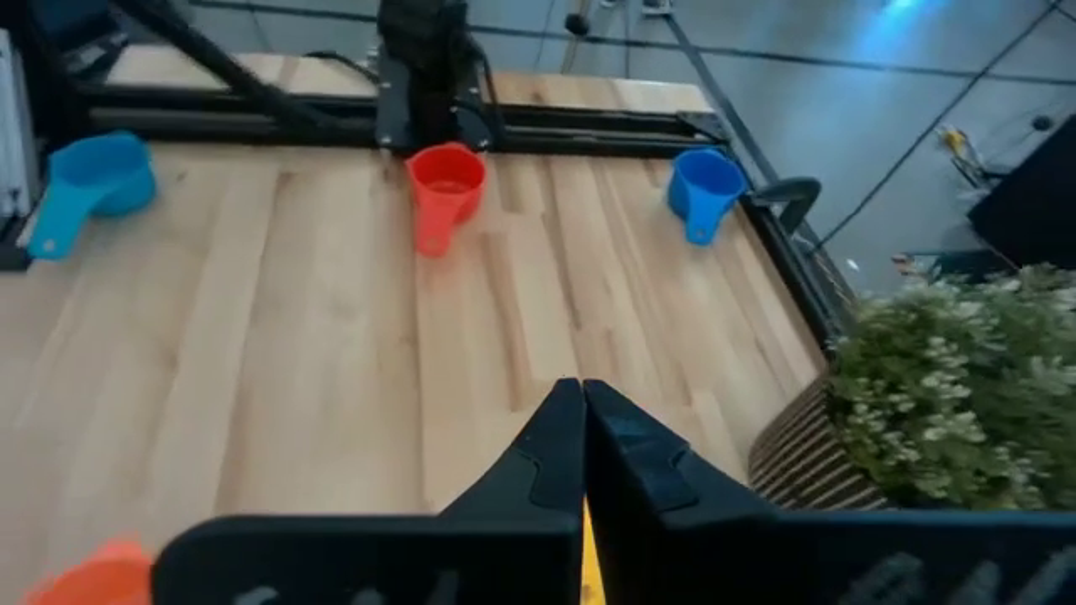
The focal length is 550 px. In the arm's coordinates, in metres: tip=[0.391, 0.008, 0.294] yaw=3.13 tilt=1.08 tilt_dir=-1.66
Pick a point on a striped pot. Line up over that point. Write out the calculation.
Striped pot: pixel (804, 476)
Where the gripper would land: below the image
Gap right in the image: about 0.209 m
Gap up in the image: about 0.095 m
Image right, in the arm's axes = (cos(yaw), sin(yaw)) = (cos(3.13), sin(3.13)) = (-1.000, 0.012)
Image up, in the arm's axes = (-sin(yaw), cos(yaw)) = (-0.012, -1.000)
Move = gap right * image right + gap up * image up = 0.209 * (-1.000, 0.012) + 0.095 * (-0.012, -1.000) = (-0.210, -0.092) m
Goal = tip + move = (0.391, 0.008) + (-0.210, -0.092) = (0.181, -0.084) m
Length of the move = sqrt((-0.210)^2 + (-0.092)^2) = 0.229 m
Lined up to begin with (within 0.02 m)? 0.229 >= 0.02, so no
